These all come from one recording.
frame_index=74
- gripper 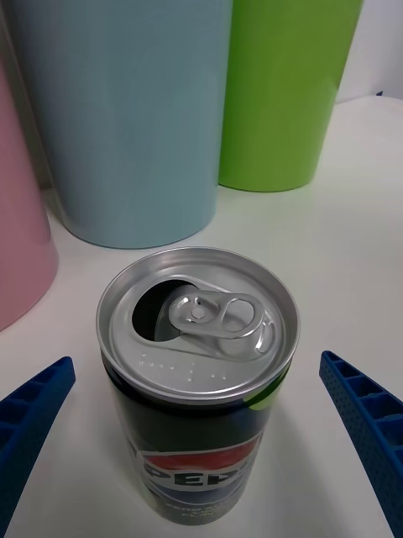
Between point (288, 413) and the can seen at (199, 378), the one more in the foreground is the can seen at (199, 378).
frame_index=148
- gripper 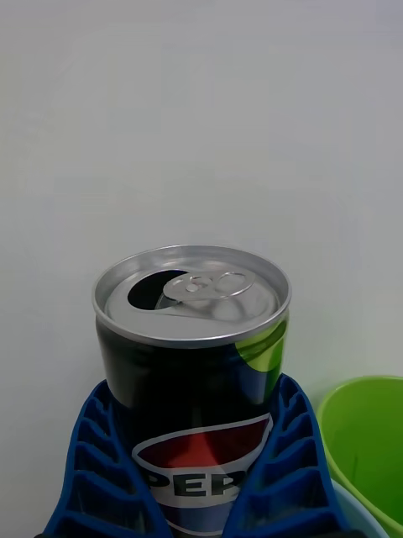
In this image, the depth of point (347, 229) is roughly 265 mm.
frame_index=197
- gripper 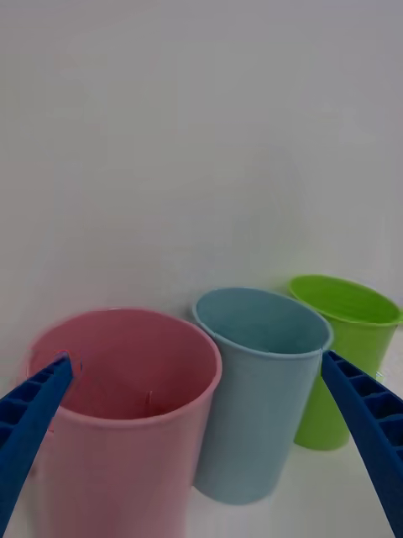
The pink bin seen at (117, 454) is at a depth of 230 mm.
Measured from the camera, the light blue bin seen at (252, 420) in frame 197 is 352 mm away.
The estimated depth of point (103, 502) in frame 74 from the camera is 139 mm.
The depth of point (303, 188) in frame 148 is 249 mm.
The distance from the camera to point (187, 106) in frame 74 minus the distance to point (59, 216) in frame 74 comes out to -93 mm.
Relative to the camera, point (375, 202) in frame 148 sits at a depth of 269 mm.
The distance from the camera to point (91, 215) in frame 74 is 257 mm.
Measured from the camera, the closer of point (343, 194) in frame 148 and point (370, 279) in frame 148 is point (343, 194) in frame 148.
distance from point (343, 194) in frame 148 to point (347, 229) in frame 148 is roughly 29 mm
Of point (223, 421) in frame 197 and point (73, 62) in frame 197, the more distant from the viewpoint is point (223, 421) in frame 197.
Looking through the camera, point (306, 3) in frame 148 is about 232 mm away.
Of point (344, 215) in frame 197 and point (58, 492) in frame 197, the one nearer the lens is point (58, 492) in frame 197.
